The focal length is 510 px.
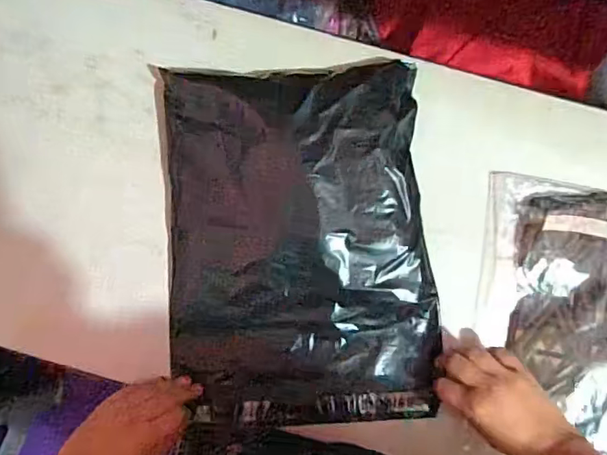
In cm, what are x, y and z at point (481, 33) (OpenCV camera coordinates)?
(29.5, -32.2, 87.1)

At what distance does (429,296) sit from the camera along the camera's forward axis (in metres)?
0.566

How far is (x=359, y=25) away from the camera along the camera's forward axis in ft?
3.316

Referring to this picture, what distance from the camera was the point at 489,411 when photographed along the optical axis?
0.486 meters

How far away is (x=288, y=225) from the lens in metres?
0.557

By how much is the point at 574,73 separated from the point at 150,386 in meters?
0.824

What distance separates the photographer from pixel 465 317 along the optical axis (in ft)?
1.884

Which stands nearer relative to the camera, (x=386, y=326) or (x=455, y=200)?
(x=386, y=326)

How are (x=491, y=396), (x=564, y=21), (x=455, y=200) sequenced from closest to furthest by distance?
(x=491, y=396), (x=455, y=200), (x=564, y=21)

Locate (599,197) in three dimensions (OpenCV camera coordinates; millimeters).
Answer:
(328, -32, 574)

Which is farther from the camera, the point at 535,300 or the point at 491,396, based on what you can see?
the point at 535,300

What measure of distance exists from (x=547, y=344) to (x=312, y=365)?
0.256 metres

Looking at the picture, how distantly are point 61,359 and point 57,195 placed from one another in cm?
19.0

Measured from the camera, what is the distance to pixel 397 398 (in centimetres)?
56.0

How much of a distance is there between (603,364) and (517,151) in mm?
268

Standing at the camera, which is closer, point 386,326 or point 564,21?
point 386,326

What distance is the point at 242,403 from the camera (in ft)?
1.816

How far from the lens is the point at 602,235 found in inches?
22.00

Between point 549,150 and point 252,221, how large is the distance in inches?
14.82

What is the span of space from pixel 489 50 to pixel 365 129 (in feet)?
1.486

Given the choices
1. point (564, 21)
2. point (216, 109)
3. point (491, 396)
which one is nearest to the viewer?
point (491, 396)

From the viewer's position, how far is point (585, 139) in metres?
0.625

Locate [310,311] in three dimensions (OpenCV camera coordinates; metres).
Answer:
(0.007, 0.094, 0.563)
